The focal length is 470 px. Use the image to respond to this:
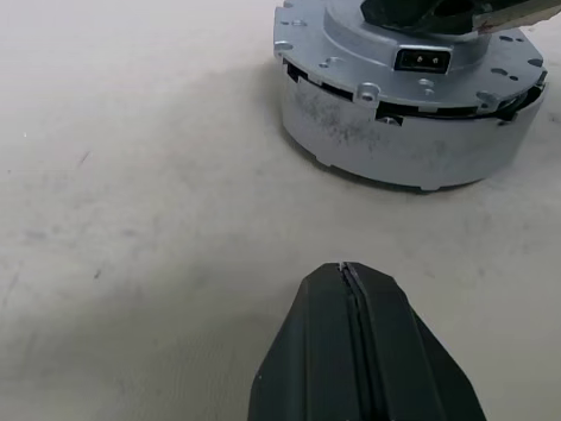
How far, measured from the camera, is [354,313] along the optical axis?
6.9 cm

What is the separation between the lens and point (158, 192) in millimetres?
153

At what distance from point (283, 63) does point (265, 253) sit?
0.063 metres

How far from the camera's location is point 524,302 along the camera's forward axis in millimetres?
127

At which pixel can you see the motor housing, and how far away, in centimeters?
(409,130), 14.1 centimeters

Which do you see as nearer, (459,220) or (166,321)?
(166,321)

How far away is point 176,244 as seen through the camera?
5.39 inches

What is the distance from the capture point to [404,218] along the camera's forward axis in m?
0.150

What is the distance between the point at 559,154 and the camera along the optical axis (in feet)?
0.584

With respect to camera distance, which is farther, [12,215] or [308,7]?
[308,7]

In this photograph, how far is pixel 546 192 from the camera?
162 mm

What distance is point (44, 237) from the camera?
0.138 m

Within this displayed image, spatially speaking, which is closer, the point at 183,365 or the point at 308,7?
the point at 183,365

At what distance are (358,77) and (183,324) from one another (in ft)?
0.285

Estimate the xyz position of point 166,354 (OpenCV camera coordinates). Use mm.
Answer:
(-27, 34, 110)

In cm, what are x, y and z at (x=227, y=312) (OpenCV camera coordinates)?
(-1.3, 2.6, 11.9)

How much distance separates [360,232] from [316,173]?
30 mm

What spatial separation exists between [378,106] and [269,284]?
6.2 centimetres
